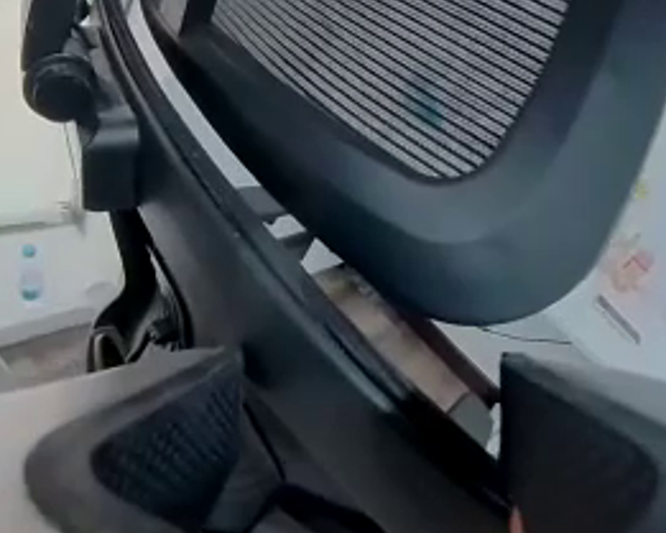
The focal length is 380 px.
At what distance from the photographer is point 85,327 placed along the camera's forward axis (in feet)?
3.45

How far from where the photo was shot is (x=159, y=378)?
7.6cm

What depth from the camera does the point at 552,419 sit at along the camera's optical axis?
69 mm

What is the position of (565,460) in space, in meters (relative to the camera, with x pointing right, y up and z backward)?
(0.043, -0.040, -0.066)

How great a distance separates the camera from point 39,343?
0.98m

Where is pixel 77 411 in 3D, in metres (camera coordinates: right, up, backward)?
(-0.044, -0.027, -0.062)

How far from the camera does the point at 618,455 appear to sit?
53mm

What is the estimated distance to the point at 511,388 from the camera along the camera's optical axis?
0.268 ft

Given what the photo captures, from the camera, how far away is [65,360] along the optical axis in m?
0.98

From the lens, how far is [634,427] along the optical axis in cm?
5.2

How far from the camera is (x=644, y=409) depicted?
55 millimetres

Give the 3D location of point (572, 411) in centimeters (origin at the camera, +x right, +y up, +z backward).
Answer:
(4.3, -2.9, -6.4)
